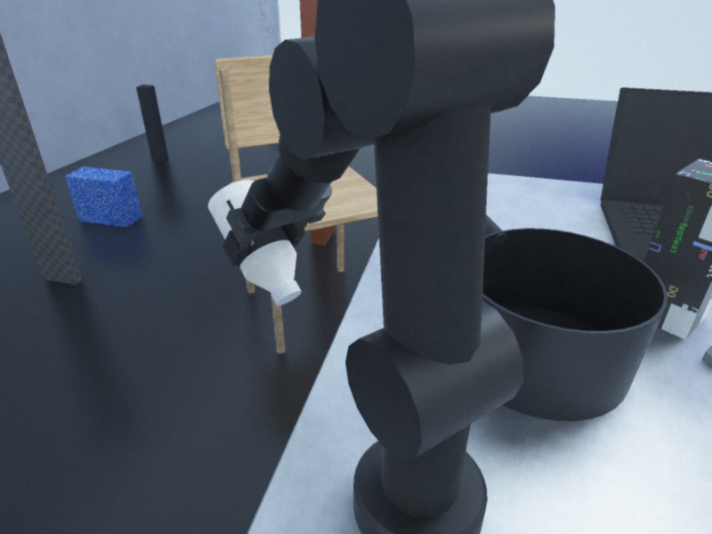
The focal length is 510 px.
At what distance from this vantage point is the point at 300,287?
79.40 inches

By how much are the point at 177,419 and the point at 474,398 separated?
1.316 metres

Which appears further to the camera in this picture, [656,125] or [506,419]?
[656,125]

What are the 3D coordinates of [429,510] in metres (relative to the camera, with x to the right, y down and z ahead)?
(0.055, 0.182, 0.381)

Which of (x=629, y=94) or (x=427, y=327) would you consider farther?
(x=629, y=94)

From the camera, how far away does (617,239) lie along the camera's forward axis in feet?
2.655

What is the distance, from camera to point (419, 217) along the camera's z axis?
0.886 ft

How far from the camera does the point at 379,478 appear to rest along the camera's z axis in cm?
41.4

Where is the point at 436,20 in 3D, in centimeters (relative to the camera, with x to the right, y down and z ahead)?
(3.3, -10.1, 21.0)

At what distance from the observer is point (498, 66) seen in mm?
239

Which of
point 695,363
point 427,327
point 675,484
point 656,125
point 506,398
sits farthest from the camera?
point 656,125

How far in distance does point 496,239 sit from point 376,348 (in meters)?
0.343

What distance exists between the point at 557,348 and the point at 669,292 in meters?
0.248

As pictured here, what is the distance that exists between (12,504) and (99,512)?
21.6 cm

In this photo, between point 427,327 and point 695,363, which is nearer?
point 427,327

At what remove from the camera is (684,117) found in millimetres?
888

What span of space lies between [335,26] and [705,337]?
1.995 ft

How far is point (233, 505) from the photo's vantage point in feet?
4.009

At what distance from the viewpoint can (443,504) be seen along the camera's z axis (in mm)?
383

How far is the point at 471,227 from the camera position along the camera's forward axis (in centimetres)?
27.6

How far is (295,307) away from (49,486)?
0.920 metres

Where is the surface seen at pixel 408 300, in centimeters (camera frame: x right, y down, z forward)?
(3.1, 1.9, 29.5)

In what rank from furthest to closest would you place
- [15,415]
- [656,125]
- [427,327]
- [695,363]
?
[15,415] > [656,125] > [695,363] > [427,327]
